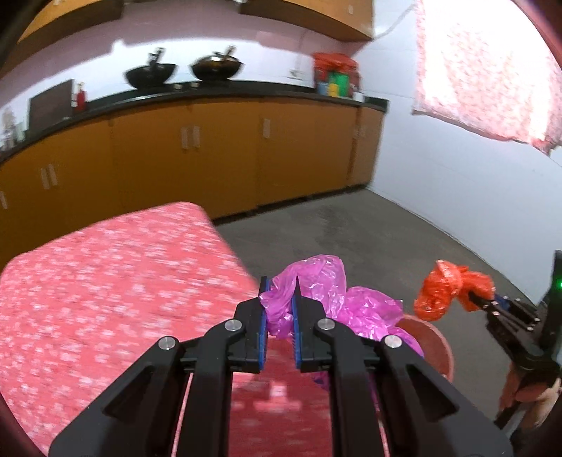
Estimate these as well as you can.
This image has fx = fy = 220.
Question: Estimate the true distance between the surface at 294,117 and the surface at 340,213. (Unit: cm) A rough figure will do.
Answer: Straight line: 73 cm.

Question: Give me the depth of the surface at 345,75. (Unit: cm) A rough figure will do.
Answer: Approximately 149 cm.

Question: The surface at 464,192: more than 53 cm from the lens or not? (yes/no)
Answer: yes

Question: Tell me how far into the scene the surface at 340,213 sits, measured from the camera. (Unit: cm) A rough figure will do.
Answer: The surface at 340,213 sits about 151 cm away.

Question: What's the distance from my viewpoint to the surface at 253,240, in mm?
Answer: I'd estimate 1180 mm.

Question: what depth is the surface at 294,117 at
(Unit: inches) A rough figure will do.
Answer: About 45 in from the camera.

